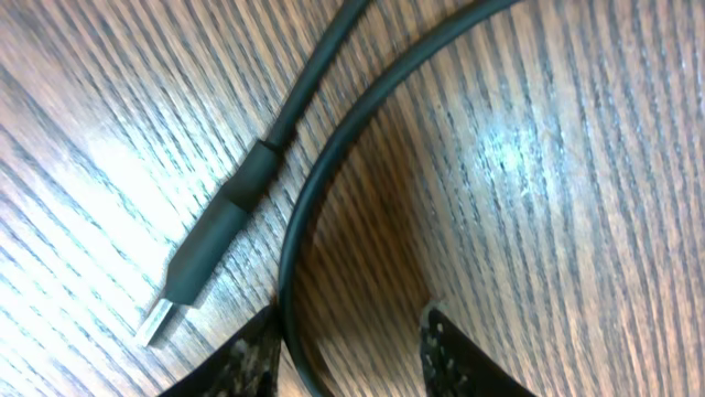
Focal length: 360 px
### Is the USB plug at (204, 256) positioned less than 0.02 metres from the arm's fingertips? Write 1 for yes and 0 for no.
0

